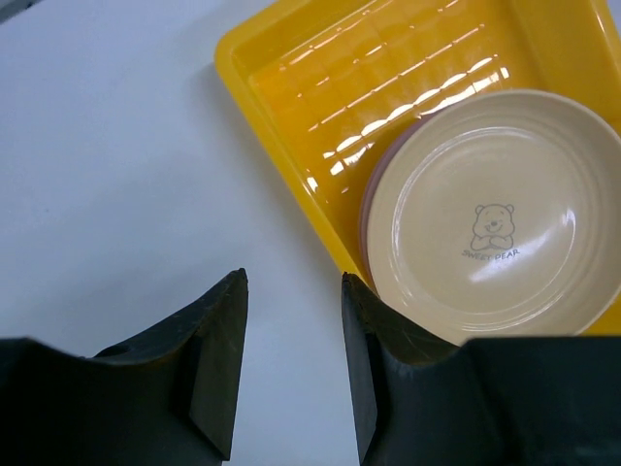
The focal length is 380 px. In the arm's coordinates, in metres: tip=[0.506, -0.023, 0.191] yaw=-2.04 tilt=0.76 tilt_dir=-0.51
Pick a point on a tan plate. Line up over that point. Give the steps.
Tan plate: pixel (495, 223)
Spot straight below the gripper: (296, 233)
Gap right in the picture ≈ 0.144 m
Gap up in the picture ≈ 0.010 m
Picture right, in the arm's axes = (cos(yaw), sin(yaw)) = (cos(-2.04), sin(-2.04)) = (-0.452, -0.892)
Picture up, in the arm's axes = (-sin(yaw), cos(yaw)) = (0.892, -0.452)
Move = gap right · picture right + gap up · picture up = 0.144 · (-0.452, -0.892) + 0.010 · (0.892, -0.452) = (-0.056, -0.133) m
New position = tip + move = (0.506, -0.023) + (-0.056, -0.133) = (0.450, -0.156) m
Length of the move = √((-0.056)² + (-0.133)²) = 0.144 m
Lined up before moving (within 0.02 m)? 0.144 ≥ 0.02, so no
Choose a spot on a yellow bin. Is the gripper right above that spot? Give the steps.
Yellow bin: pixel (388, 87)
Spot straight below the gripper: (296, 233)
Gap right in the picture ≈ 0.075 m
Gap up in the picture ≈ 0.118 m
Picture right, in the arm's axes = (cos(yaw), sin(yaw)) = (cos(-2.04), sin(-2.04)) = (-0.452, -0.892)
Picture up, in the arm's axes = (-sin(yaw), cos(yaw)) = (0.892, -0.452)
Move = gap right · picture right + gap up · picture up = 0.075 · (-0.452, -0.892) + 0.118 · (0.892, -0.452) = (0.071, -0.120) m
New position = tip + move = (0.506, -0.023) + (0.071, -0.120) = (0.577, -0.143) m
Length of the move = √(0.071² + (-0.120)²) = 0.139 m
Lined up (within 0.02 m)? 0.139 ≥ 0.02, so no
